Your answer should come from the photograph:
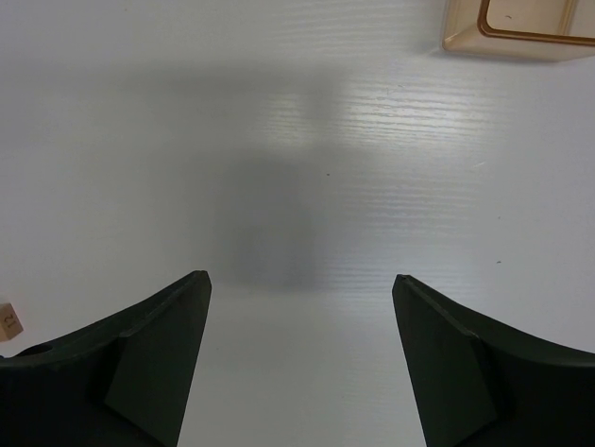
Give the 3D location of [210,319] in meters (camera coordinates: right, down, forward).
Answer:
(-0.065, 0.072, 0.276)

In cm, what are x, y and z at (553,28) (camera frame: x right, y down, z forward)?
(14.6, -11.1, 20.9)

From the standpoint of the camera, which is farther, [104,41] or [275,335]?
[275,335]

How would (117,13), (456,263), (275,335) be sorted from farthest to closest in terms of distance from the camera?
1. (275,335)
2. (456,263)
3. (117,13)

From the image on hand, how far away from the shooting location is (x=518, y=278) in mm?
253

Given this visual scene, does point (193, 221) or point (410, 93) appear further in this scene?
point (193, 221)

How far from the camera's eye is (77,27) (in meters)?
0.23

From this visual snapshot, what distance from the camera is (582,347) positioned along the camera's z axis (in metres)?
0.26

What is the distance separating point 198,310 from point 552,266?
239 mm

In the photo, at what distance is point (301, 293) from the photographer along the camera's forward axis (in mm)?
265

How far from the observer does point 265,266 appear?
0.26m

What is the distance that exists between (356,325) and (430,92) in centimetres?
16.5

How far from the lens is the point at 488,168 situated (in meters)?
0.23

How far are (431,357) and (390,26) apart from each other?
18.9 centimetres

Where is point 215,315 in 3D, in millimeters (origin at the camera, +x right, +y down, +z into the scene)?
(-60, 68, 274)

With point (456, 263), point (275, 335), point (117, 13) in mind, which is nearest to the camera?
point (117, 13)

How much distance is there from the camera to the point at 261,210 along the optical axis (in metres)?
0.25

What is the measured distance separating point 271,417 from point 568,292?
242 millimetres

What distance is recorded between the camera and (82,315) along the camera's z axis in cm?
28.1

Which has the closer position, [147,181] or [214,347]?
[147,181]

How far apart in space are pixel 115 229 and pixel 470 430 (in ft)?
0.81

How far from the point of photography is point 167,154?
243mm

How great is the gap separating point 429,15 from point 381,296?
179 mm
